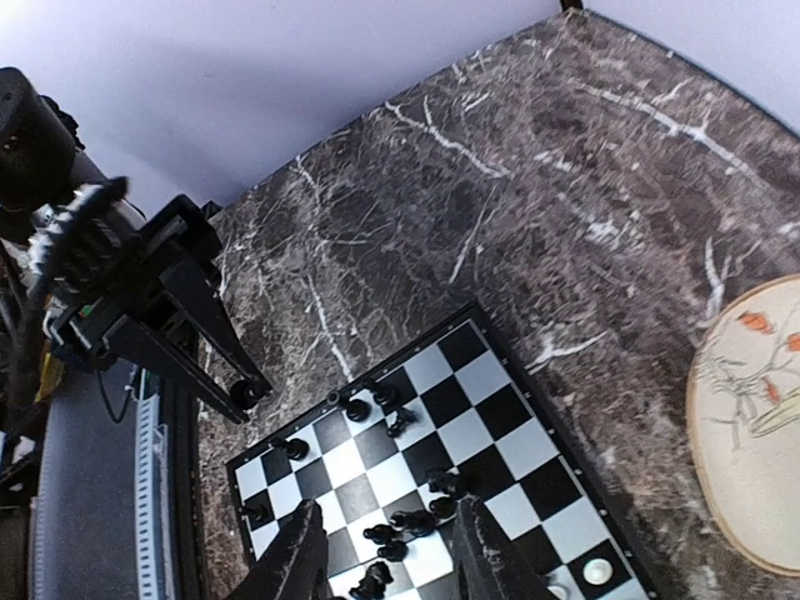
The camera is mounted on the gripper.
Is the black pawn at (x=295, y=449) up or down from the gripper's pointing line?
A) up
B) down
B) down
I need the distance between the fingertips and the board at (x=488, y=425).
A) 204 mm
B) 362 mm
A) 204 mm
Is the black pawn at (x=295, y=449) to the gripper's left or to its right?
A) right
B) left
B) left
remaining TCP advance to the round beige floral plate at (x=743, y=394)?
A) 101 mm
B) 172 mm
A) 101 mm
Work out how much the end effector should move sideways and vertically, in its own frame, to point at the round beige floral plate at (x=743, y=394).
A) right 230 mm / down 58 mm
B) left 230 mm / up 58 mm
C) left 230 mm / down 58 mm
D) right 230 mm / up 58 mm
A) right 230 mm / down 58 mm
